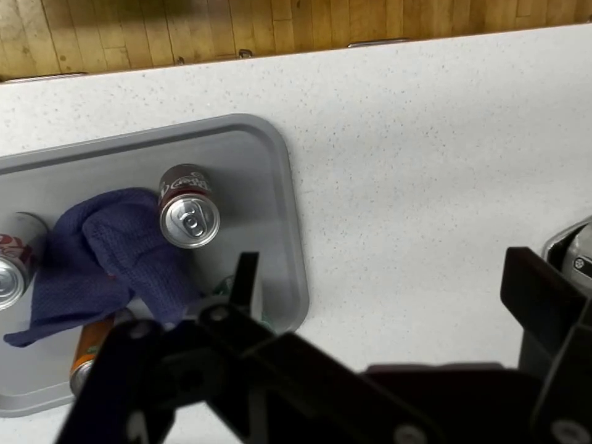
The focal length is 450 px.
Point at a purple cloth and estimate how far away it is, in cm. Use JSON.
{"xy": [111, 261], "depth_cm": 44.3}
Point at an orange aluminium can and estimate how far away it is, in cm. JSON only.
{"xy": [94, 332], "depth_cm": 47.9}
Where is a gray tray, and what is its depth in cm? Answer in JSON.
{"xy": [10, 380], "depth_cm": 53.1}
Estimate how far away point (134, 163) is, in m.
0.482
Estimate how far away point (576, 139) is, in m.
0.635
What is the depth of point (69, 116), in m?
0.453
